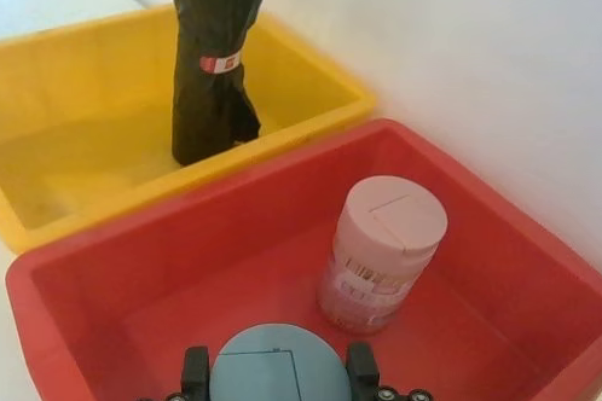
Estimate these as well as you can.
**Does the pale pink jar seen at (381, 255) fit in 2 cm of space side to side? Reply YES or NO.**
NO

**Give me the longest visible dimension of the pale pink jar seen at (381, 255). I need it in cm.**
Around 9 cm

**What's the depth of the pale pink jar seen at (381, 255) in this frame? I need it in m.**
Around 0.22 m

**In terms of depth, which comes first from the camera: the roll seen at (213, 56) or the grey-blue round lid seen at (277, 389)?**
The grey-blue round lid

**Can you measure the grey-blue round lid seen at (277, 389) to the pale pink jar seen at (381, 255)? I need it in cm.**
Around 9 cm

